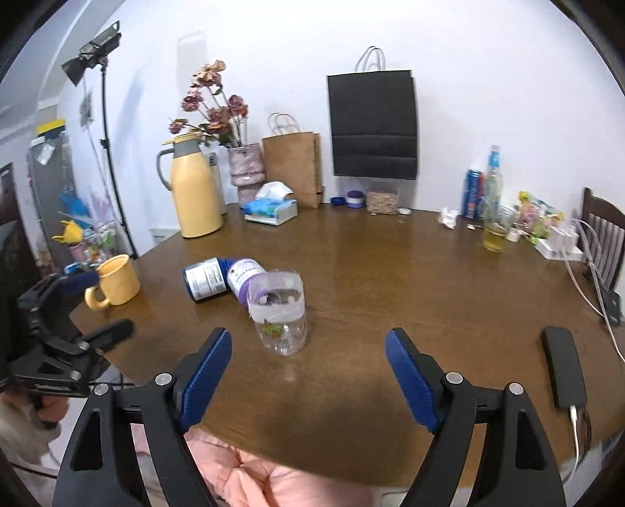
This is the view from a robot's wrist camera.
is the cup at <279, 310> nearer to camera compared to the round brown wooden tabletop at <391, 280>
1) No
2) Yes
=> 2
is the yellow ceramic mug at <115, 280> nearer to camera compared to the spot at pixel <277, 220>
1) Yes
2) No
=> 1
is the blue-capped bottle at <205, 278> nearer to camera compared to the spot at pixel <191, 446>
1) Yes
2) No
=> 2
